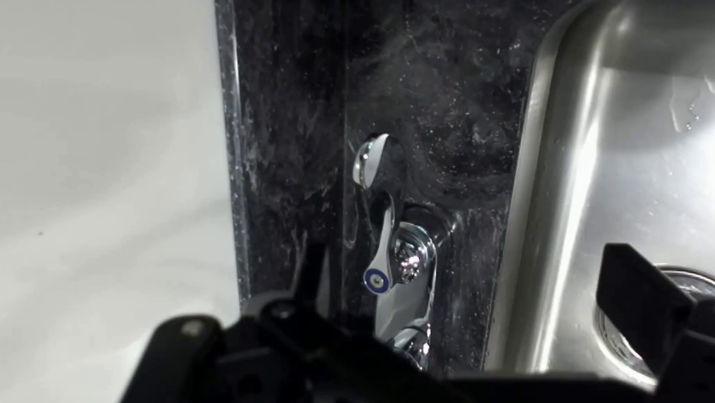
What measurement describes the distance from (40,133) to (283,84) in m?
0.129

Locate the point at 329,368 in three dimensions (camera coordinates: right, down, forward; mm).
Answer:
(-5, 30, 89)

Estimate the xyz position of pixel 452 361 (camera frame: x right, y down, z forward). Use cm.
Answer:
(7.1, 12.0, 37.4)

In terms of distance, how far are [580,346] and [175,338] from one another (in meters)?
0.454

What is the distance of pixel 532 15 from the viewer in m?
0.268

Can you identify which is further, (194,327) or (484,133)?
(484,133)

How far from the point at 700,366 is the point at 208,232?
0.757ft

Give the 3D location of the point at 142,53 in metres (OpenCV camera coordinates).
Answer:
(-0.089, -0.061, 0.212)

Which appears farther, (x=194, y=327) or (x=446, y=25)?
(x=446, y=25)

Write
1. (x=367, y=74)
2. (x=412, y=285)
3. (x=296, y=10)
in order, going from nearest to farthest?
(x=296, y=10)
(x=367, y=74)
(x=412, y=285)

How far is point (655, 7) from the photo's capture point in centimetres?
33.5

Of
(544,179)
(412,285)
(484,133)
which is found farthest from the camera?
(544,179)

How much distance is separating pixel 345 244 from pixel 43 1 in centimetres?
25.6

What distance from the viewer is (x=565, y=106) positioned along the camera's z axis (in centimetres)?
37.7

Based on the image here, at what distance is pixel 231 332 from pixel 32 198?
0.386 feet

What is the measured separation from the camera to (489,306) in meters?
0.342

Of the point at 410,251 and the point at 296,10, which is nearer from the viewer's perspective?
the point at 296,10

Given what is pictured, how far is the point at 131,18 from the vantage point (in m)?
0.204

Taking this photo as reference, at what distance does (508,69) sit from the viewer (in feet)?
0.931

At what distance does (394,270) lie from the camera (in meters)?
0.302

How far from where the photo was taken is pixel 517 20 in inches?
10.74

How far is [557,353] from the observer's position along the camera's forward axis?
1.560ft

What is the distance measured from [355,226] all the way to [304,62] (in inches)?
5.24
